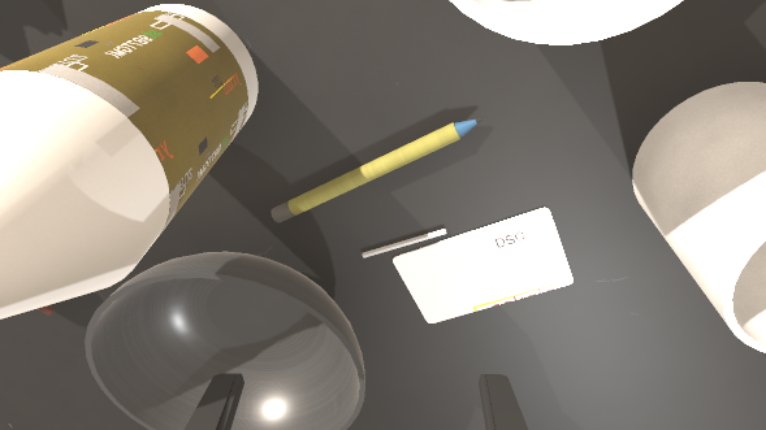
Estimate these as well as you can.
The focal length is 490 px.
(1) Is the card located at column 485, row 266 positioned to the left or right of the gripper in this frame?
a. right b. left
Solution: a. right
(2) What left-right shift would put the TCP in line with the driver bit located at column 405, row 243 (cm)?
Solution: 1.5 cm to the right.
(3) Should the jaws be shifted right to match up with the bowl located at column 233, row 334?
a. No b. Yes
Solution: a. No
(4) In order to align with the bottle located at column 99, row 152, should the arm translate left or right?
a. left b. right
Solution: a. left
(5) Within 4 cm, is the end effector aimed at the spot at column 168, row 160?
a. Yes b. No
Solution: b. No
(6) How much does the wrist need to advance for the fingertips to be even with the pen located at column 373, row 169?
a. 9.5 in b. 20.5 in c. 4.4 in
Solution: c. 4.4 in
